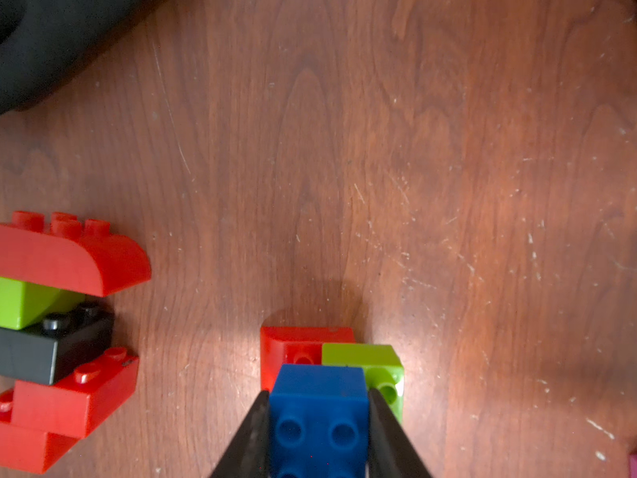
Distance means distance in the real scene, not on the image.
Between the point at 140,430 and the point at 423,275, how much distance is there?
17.5 centimetres

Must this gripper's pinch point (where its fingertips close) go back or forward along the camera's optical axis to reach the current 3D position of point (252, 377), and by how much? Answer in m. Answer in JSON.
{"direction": "forward", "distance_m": 0.051}

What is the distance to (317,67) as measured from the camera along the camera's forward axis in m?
0.13

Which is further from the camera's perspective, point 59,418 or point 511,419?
point 511,419

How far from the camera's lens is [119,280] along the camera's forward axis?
12.0 centimetres

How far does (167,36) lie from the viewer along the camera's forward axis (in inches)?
5.25

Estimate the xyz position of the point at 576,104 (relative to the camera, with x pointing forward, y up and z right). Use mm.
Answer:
(135, 63, 130)

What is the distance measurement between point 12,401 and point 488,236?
23.6 cm

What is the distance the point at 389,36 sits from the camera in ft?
0.44

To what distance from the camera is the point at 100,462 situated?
15.0 cm

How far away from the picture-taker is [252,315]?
0.468ft

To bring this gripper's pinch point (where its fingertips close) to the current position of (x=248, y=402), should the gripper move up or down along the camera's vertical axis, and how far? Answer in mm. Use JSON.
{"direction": "down", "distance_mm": 31}

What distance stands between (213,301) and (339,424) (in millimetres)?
93

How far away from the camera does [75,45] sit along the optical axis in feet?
0.39

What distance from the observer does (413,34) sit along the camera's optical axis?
133 millimetres

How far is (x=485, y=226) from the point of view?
13.9 centimetres

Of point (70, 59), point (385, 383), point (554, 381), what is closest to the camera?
point (385, 383)

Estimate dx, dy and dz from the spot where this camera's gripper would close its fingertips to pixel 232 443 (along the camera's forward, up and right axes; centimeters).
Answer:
(-2.5, 0.3, -2.3)

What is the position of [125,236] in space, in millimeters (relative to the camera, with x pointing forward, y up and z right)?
(140, 1, -100)

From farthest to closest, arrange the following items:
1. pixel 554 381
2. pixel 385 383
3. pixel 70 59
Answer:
pixel 554 381 > pixel 70 59 > pixel 385 383

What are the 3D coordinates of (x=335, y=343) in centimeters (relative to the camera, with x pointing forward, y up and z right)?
(11.8, -4.3, 0.8)

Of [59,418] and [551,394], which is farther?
[551,394]

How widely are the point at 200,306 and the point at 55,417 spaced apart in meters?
0.07

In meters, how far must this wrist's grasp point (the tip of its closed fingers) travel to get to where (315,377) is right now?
0.01

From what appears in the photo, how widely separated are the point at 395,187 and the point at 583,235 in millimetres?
102

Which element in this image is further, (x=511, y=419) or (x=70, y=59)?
(x=511, y=419)

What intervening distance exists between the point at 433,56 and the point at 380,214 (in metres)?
0.08
